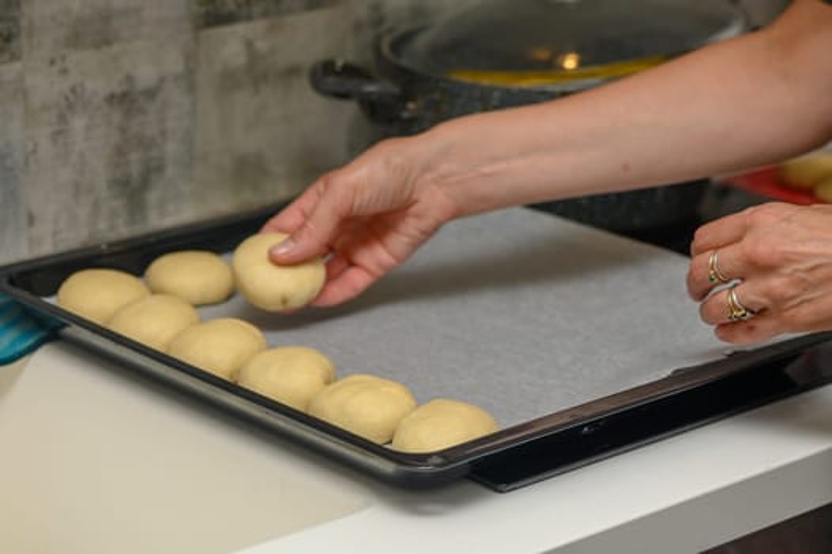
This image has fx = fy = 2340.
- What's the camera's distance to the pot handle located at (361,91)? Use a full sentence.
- The distance from the camera to the pot handle located at (361,91) is 1.73 m.
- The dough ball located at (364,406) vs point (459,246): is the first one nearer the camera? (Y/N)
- Y
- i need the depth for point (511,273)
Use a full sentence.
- Seen from the camera, point (511,273) lies at a depth of 1.69 m.
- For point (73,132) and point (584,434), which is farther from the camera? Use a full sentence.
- Between point (73,132) and point (584,434), the more distant from the lens is point (73,132).
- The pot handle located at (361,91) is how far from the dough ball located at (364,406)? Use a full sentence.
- The distance from the dough ball located at (364,406) to the pot handle located at (361,91) is 0.37 m.
